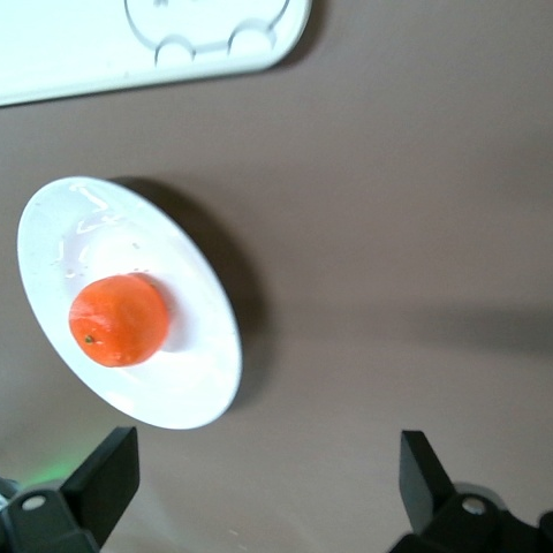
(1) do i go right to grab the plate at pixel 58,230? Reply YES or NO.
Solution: NO
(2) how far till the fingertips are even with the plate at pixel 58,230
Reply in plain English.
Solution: In the pointing direction, the distance still to close between the jaws and the plate at pixel 58,230 is 20.1cm.
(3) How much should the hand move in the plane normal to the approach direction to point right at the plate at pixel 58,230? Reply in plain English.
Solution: To center the plate at pixel 58,230 on the tool axis, the gripper moves 18.2cm to the left and 7.5cm up.
